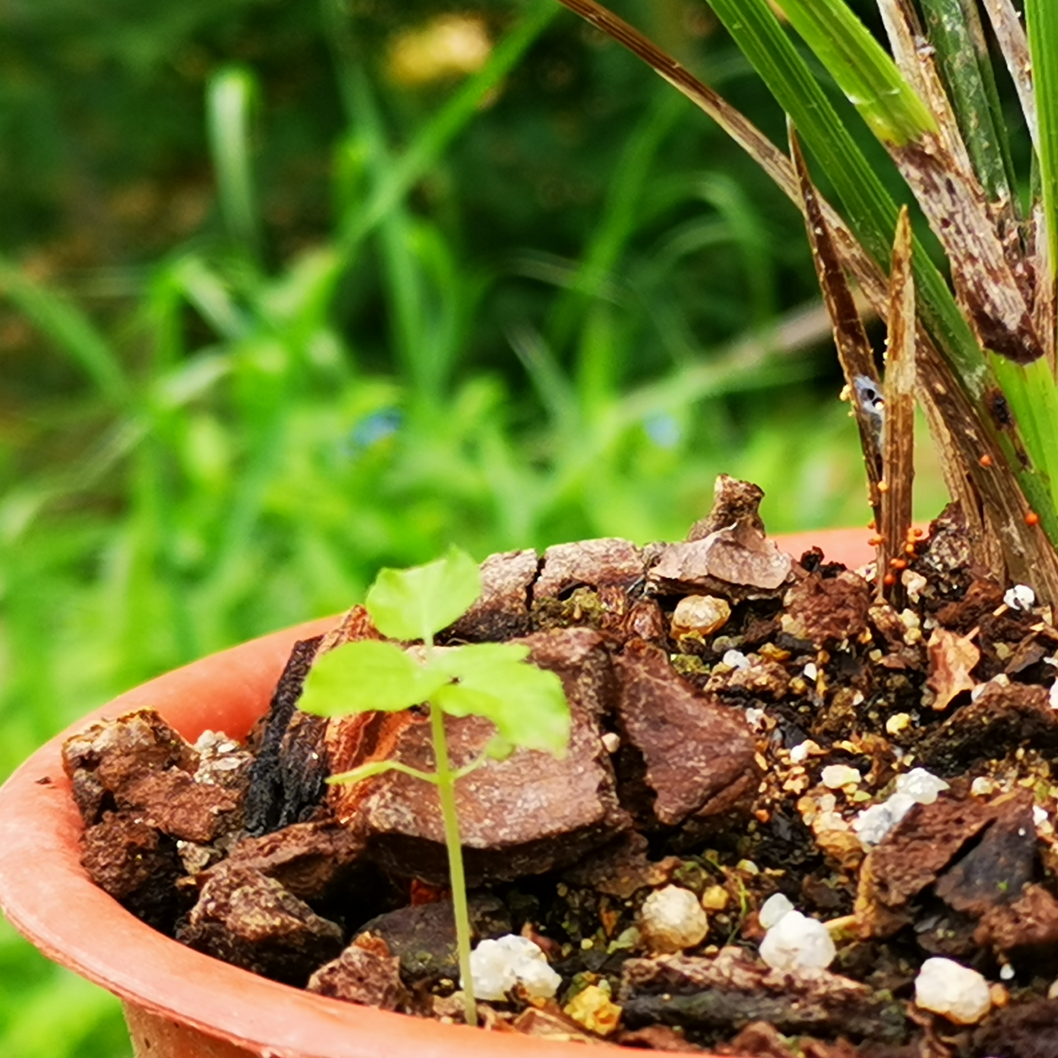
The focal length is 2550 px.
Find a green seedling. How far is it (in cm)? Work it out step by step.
Location: (441, 693)
Opposite edges: (409, 570), (477, 1020)
Span in pixels = √((477 − 409)² + (1020 − 570)²) = 455 px
Physical span ≈ 3.8 cm
Depth = focal length × physical span ÷ span in pixels = 2550 × 3.8 ÷ 455 = 21.3 cm
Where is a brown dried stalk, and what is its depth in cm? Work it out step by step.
Location: (844, 330)
Opposite edges: (793, 123), (881, 529)
Span in pixels = √((881 − 793)² + (529 − 123)²) = 415 px
Physical span ≈ 4.3 cm
Depth = focal length × physical span ÷ span in pixels = 2550 × 4.3 ÷ 415 = 26.4 cm
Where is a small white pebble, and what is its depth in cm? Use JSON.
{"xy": [512, 969], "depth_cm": 22.4}
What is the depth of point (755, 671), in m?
0.26
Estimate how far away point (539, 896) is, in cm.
23.5
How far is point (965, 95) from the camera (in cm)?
26.9
